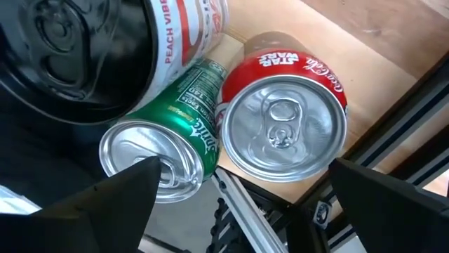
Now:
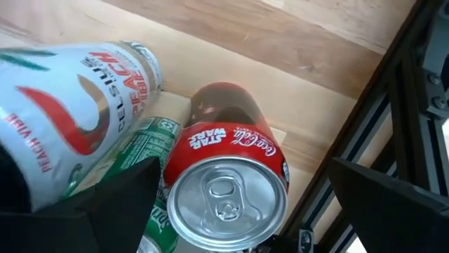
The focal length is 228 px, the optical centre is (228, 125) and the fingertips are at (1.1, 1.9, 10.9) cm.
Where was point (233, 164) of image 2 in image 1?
[300, 89]
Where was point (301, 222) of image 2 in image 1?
[320, 195]
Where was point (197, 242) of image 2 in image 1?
[240, 164]
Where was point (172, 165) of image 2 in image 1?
[236, 79]
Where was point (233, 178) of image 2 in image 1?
[298, 102]
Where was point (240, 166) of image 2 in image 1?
[306, 93]
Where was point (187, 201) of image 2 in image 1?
[243, 118]
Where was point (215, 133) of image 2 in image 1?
[288, 56]
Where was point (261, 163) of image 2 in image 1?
[329, 94]
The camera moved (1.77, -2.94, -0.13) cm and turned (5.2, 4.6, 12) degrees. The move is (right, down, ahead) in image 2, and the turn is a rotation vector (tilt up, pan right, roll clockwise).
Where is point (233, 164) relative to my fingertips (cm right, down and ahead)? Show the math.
In image 1: (300, 89)
Lens distortion: small
Without the rotation = (300, 89) rotated by (-5.2, -4.6, -12) degrees = (273, 99)
Parallax in y = 99 - 164 = -65 px
Pixels from centre = 99 - 125 = -26 px
Depth = (focal length * move down - pixels from centre * move ahead) / parallax = (228 * (-2.94) - (-26) * (-0.13)) / (-65) = (-670.32 - 3.38) / (-65) = -673.7 / (-65) = 10.4 cm
Right of the camera = (x - centre x) * depth / focal length = (233 - 228) * 10.4 / 228 = 0.2 cm
Down from the camera = (y - centre y) * depth / focal length = (164 - 125) * 10.4 / 228 = 1.8 cm
From the fingertips = (right, down, depth) - fingertips = (0.2, 1.8, 10.4) - (1.1, 1.9, 10.9) = (-0.9, -0.1, -0.5) cm
Between the fingers? yes
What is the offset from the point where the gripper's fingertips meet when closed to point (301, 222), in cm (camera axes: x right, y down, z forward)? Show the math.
In image 1: (320, 195)
Lens distortion: small
Without the rotation = (320, 195) rotated by (-5.2, -4.6, -12) degrees = (316, 197)
Parallax in y = 197 - 222 = -25 px
Pixels from centre = 197 - 125 = 72 px
Depth = (focal length * move down - pixels from centre * move ahead) / parallax = (228 * (-2.94) - 72 * (-0.13)) / (-25) = (-670.32 - (-9.36)) / (-25) = -660.96 / (-25) = 26.4 cm
Right of the camera = (x - centre x) * depth / focal length = (301 - 228) * 26.4 / 228 = 8.5 cm
Down from the camera = (y - centre y) * depth / focal length = (222 - 125) * 26.4 / 228 = 11.2 cm
From the fingertips = (right, down, depth) - fingertips = (8.5, 11.2, 26.4) - (1.1, 1.9, 10.9) = (7.4, 9.3, 15.5) cm
Between the fingers? no
